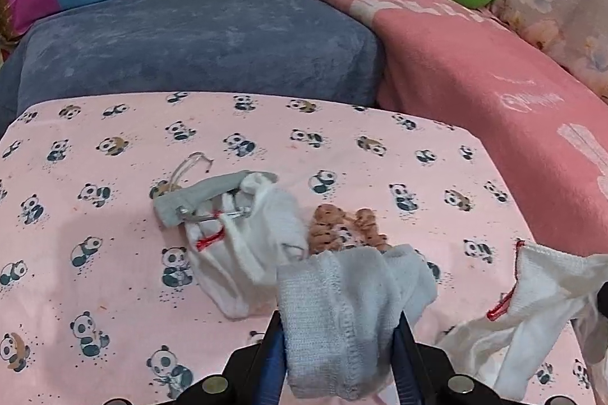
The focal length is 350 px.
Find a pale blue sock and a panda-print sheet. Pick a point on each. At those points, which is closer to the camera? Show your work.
Pale blue sock: at (341, 313), depth ≈ 10.9 cm
Panda-print sheet: at (53, 313), depth ≈ 18.6 cm
Depths: 10.9 < 18.6
Answer: pale blue sock
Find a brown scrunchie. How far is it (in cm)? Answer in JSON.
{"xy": [344, 229], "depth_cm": 28.4}
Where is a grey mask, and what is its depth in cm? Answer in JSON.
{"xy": [198, 201], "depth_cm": 22.3}
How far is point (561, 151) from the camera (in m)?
0.444
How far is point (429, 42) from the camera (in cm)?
56.5
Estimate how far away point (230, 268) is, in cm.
21.7
